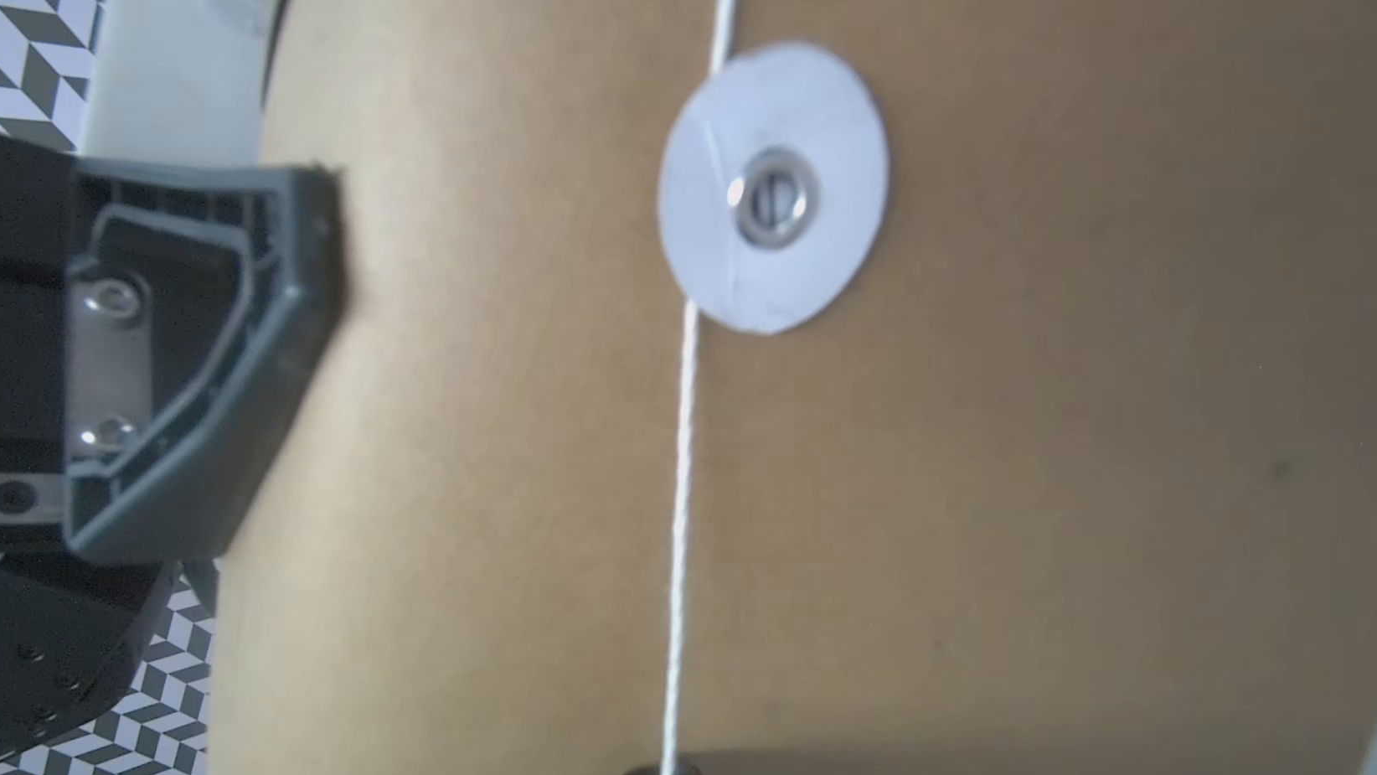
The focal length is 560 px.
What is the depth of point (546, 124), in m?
0.066
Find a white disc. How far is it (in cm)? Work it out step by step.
Location: (783, 119)
Opposite edges: (659, 188), (887, 188)
Size in the image = 887 - 659 = 228 px
Actual size: about 2.5 cm
Depth = focal length * actual size / size in the image = 560 * 2.5 / 228 = 6.1 cm
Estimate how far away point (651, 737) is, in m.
0.089
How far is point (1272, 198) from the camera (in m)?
0.061
